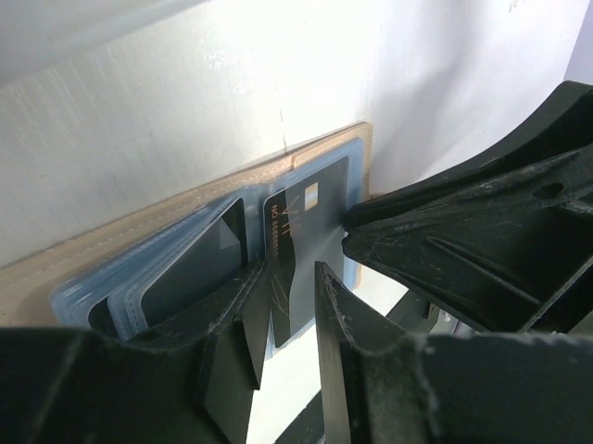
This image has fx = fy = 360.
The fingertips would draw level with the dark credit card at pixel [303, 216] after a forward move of 0.021 m.
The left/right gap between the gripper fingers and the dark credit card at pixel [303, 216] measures 0.006 m to the right.
